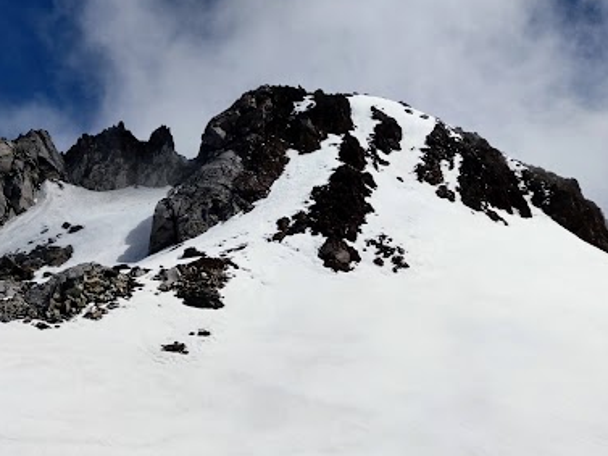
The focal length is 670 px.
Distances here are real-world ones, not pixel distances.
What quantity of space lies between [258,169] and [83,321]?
85.2ft

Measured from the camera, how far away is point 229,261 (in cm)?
4301

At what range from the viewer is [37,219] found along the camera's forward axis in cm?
7377

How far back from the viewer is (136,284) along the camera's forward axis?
128 feet

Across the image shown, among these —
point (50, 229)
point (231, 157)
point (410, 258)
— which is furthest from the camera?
point (50, 229)

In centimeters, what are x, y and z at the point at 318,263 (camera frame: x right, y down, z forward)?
(97, 232, 4481)

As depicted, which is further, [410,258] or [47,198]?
[47,198]

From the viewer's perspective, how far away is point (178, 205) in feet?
181

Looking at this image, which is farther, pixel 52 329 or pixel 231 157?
pixel 231 157

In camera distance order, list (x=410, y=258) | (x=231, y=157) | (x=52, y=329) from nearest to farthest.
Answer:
(x=52, y=329) → (x=410, y=258) → (x=231, y=157)

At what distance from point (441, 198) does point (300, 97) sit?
18.6 meters

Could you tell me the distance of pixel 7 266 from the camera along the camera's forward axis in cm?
5772

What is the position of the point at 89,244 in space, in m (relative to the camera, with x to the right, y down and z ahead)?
(-19.48, 1.41, 62.33)

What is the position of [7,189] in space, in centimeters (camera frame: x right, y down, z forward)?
(-3452, -459, 7980)

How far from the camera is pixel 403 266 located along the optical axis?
46.0m

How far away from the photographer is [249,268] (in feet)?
141

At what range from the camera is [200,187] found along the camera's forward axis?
2200 inches

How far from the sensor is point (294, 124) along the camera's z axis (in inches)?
2501

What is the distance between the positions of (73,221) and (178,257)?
2978 cm

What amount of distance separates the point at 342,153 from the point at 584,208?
26519mm

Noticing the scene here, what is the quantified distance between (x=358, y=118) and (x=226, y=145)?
13.9 m

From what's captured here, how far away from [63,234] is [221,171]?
20.6 metres
